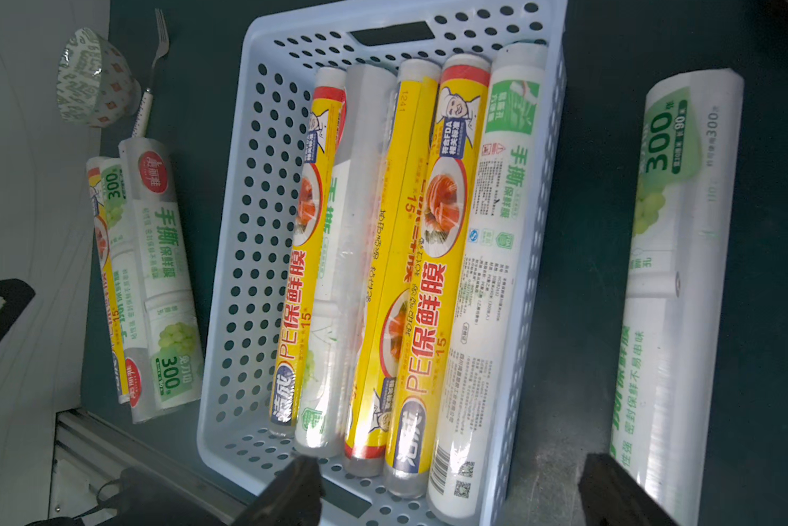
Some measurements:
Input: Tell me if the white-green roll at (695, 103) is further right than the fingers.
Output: yes
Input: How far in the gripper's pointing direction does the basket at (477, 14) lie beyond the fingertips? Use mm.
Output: Something like 207 millimeters.
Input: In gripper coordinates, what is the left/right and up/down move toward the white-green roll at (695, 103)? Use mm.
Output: Go 135 millimeters right and 81 millimeters up.
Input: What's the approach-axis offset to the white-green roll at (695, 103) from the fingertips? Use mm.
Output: 155 millimeters in the pointing direction.
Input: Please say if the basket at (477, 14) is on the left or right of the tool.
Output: right
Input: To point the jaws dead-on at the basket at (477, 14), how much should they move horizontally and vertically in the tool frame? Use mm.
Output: Shift 17 millimeters right and 126 millimeters up.
